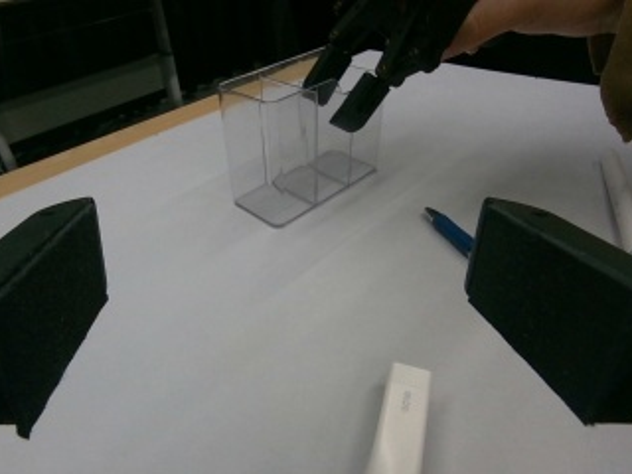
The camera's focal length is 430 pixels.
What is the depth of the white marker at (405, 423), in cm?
17.4
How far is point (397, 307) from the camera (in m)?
0.263
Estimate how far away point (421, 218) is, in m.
0.330
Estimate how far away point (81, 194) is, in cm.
41.1
